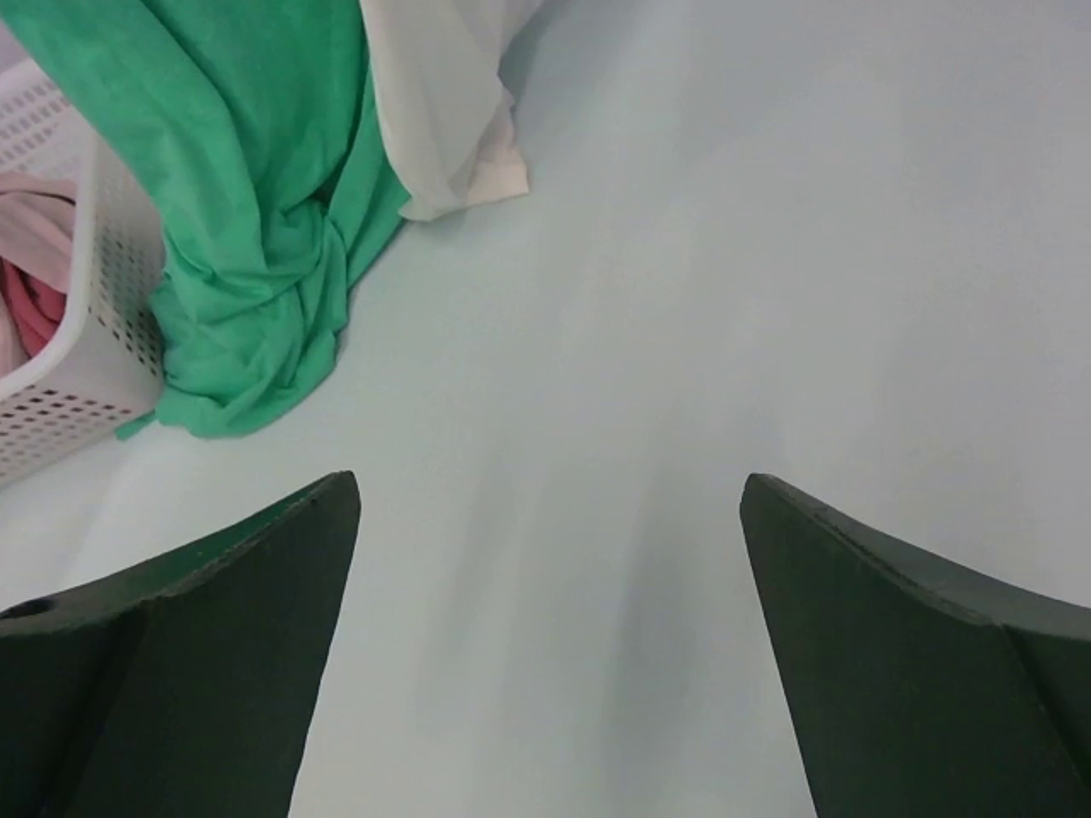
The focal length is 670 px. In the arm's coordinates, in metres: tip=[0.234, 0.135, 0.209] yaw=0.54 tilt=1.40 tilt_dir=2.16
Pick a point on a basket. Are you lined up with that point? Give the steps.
Basket: at (92, 382)
Going straight down, the gripper lands at: (675, 641)
Offset right in the image ≈ -0.328 m
Offset up in the image ≈ 0.156 m
Image right, in the arm's axes = (cos(yaw), sin(yaw)) = (cos(0.54), sin(0.54)) = (0.858, 0.514)
Image up, in the arm's axes = (-sin(yaw), cos(yaw)) = (-0.514, 0.858)
Move = offset right × image right + offset up × image up = -0.328 × (0.858, 0.514) + 0.156 × (-0.514, 0.858) = (-0.362, -0.035) m
New position = tip + move = (0.234, 0.135) + (-0.362, -0.035) = (-0.128, 0.100) m
Length of the move = √((-0.362)² + (-0.035)²) = 0.364 m
Lined up (within 0.02 m)? 0.364 ≥ 0.02, so no
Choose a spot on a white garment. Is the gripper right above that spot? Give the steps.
White garment: at (437, 50)
Going straight down, the gripper lands at: (675, 641)
Offset right in the image ≈ -0.080 m
Offset up in the image ≈ 0.285 m
Image right, in the arm's axes = (cos(yaw), sin(yaw)) = (cos(0.54), sin(0.54)) = (0.858, 0.514)
Image up, in the arm's axes = (-sin(yaw), cos(yaw)) = (-0.514, 0.858)
Move = offset right × image right + offset up × image up = -0.080 × (0.858, 0.514) + 0.285 × (-0.514, 0.858) = (-0.215, 0.203) m
New position = tip + move = (0.234, 0.135) + (-0.215, 0.203) = (0.019, 0.338) m
Length of the move = √((-0.215)² + 0.203²) = 0.296 m
Lined up (within 0.02 m)? 0.296 ≥ 0.02, so no
